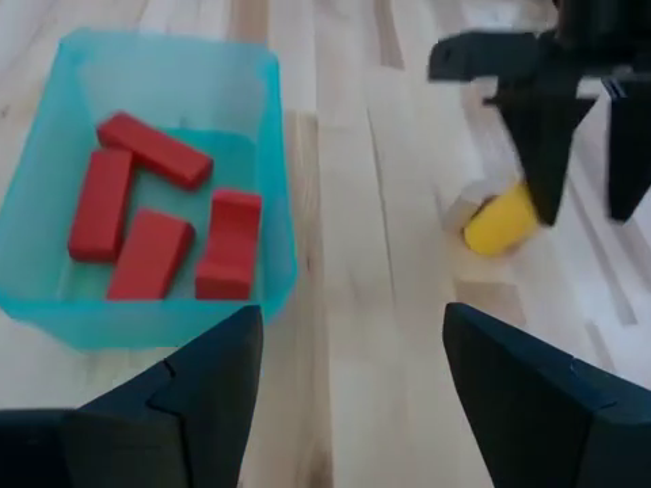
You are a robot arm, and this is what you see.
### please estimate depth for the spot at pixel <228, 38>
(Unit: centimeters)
About 39.1 cm.

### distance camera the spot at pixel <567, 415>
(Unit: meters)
About 0.063 m.

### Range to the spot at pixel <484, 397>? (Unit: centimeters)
About 8.6 cm.

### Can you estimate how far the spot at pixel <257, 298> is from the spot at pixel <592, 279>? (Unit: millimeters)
About 242 mm.

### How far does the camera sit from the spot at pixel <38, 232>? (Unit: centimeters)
About 21.0 cm.

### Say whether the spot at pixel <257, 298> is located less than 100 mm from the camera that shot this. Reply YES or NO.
NO.

